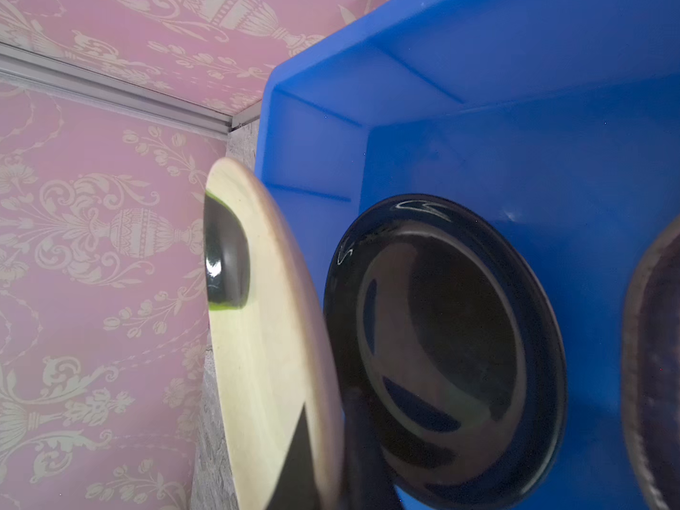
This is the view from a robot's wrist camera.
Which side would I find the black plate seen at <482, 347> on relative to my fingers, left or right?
Right
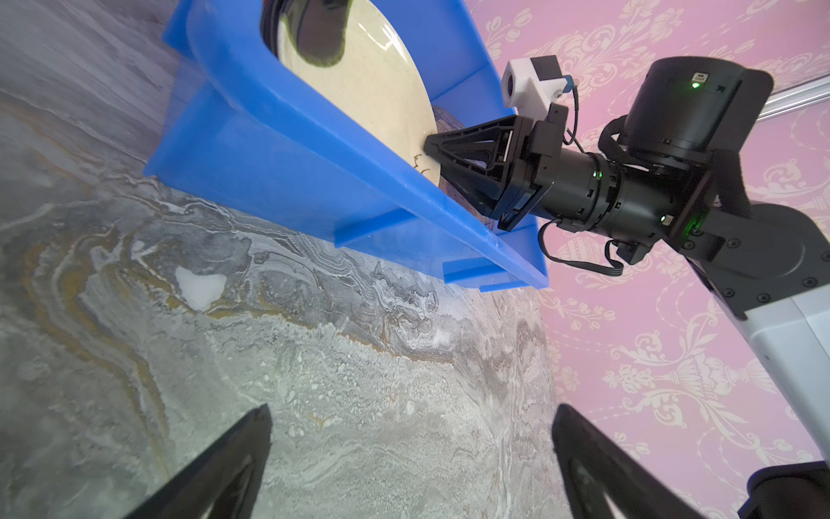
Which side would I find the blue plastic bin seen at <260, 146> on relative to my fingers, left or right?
Left
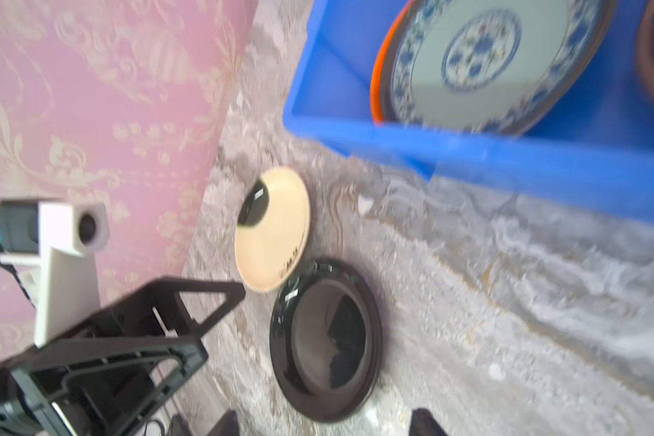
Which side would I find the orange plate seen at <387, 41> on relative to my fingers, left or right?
Right
